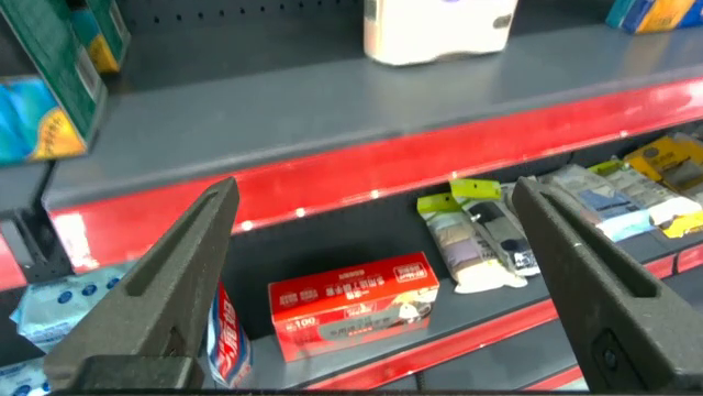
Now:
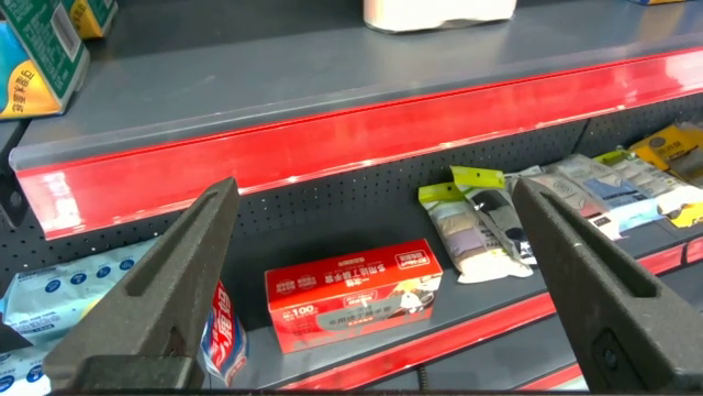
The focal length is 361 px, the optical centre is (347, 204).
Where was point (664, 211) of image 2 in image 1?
[655, 222]
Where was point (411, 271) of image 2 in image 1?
[409, 283]
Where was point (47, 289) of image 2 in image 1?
[60, 300]
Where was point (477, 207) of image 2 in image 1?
[473, 218]
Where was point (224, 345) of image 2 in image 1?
[230, 356]
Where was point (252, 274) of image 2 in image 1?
[255, 284]
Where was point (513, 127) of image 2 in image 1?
[508, 157]
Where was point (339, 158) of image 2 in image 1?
[342, 192]
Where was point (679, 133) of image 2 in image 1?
[672, 144]
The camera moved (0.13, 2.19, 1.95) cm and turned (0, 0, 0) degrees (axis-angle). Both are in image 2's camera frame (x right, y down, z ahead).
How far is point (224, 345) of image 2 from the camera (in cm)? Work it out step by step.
In image 1: (230, 356)
Lens distortion: small
With the camera's turn undone = (230, 356) rotated by (0, 0, 0) degrees = (230, 356)
Parallax in y = 356 - 345 = 11 px
Pixels from centre = 356 - 204 = 152 px
Depth = (focal length * move down - pixels from centre * move ahead) / parallax = (361 * 2.19 - 152 * 1.95) / 11 = (790.59 - 296.4) / 11 = 494.19 / 11 = 44.9 cm
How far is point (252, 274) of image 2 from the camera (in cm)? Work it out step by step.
In image 1: (255, 284)
Lens distortion: small
With the camera's turn undone = (255, 284) rotated by (0, 0, 0) degrees = (255, 284)
Parallax in y = 284 - 274 = 10 px
Pixels from centre = 284 - 204 = 80 px
Depth = (focal length * move down - pixels from centre * move ahead) / parallax = (361 * 2.19 - 80 * 1.95) / 10 = (790.59 - 156) / 10 = 634.59 / 10 = 63.5 cm
